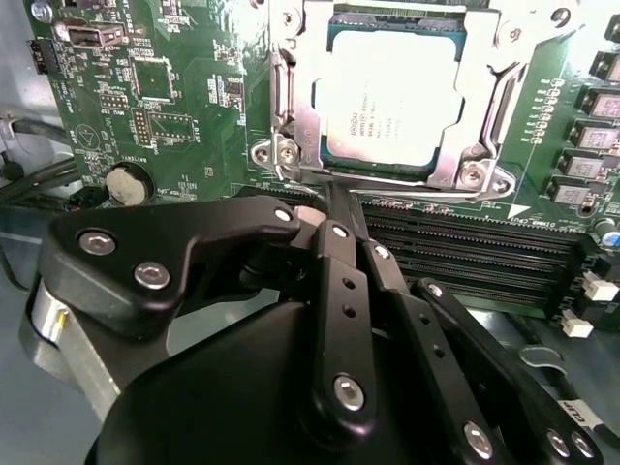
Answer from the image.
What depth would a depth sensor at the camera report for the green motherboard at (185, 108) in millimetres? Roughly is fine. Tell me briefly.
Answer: Around 157 millimeters.
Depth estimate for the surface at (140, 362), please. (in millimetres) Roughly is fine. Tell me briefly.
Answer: About 68 millimeters.
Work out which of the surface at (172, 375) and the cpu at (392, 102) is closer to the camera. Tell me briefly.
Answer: The surface at (172, 375) is nearer the lens.
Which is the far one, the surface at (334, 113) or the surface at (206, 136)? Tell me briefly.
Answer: It would be the surface at (206, 136).
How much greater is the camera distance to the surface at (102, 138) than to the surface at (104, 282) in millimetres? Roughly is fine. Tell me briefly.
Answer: Estimated 107 millimeters.
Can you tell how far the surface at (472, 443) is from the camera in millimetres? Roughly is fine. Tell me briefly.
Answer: Somewhere near 66 millimeters.
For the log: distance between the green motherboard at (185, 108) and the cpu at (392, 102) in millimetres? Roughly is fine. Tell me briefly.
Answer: My estimate is 84 millimeters.
